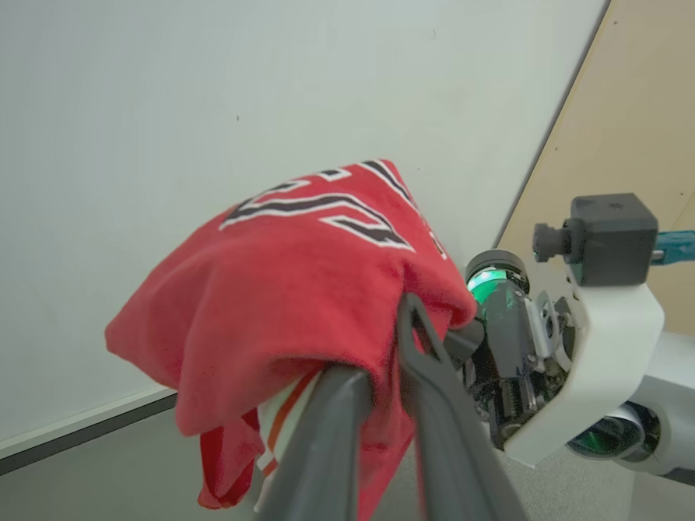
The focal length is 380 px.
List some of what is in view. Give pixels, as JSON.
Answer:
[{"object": "jersey", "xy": [291, 289]}]

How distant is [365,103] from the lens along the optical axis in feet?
2.602

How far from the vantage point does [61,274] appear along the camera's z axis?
21.39 inches

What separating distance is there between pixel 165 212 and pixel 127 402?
37.2 centimetres

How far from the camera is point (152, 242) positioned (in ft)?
2.015

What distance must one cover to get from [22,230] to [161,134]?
0.210m

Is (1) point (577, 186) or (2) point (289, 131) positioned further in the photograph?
(1) point (577, 186)

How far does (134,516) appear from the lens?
2.040 feet

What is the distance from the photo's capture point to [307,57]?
0.659 metres

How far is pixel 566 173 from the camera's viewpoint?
1498 mm

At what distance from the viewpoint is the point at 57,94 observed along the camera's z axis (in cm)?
45.8

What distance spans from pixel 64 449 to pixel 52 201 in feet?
1.475

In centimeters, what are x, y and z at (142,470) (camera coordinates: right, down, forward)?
(-37.7, 38.6, 69.7)

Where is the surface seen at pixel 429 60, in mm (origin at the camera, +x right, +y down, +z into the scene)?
(188, -461, 868)

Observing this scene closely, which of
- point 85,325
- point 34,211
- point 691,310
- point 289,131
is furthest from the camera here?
point 691,310

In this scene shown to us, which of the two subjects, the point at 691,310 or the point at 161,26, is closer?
the point at 161,26

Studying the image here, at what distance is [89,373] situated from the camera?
0.634 meters

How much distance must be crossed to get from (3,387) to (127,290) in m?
0.208
